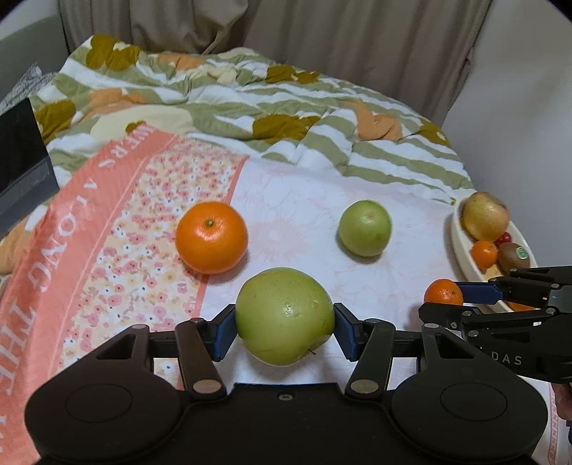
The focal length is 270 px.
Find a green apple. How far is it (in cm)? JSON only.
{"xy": [285, 315], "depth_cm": 12.1}
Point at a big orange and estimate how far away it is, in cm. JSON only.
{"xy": [211, 238], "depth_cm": 18.9}
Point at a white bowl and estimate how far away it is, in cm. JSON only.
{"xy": [461, 241], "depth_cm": 25.7}
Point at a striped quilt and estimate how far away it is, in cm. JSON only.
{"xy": [239, 101], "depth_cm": 70.0}
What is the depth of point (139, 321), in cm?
18.0
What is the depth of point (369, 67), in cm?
108.7
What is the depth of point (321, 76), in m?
0.989
